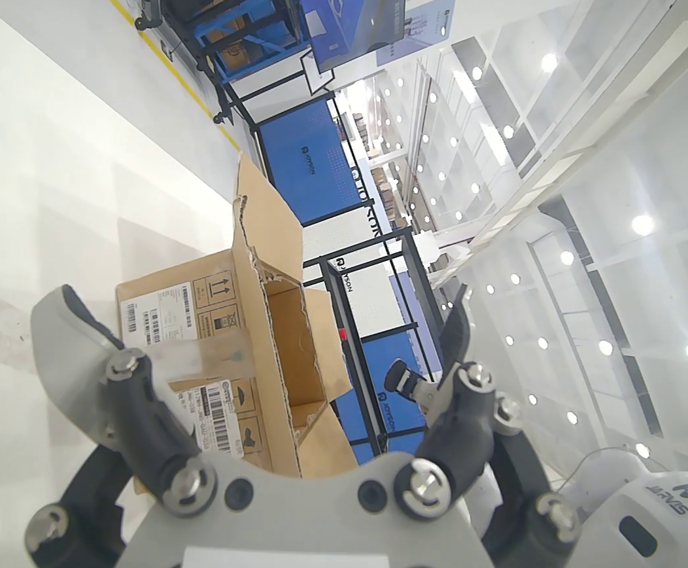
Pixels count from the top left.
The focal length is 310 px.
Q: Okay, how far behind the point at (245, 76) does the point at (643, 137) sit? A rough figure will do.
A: About 0.5 metres.
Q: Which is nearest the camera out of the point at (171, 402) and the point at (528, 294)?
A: The point at (171, 402).
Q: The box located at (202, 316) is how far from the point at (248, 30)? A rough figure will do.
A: About 3.0 metres.
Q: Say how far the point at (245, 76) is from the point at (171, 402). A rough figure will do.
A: About 3.7 metres.
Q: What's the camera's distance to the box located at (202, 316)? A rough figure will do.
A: About 0.3 metres.
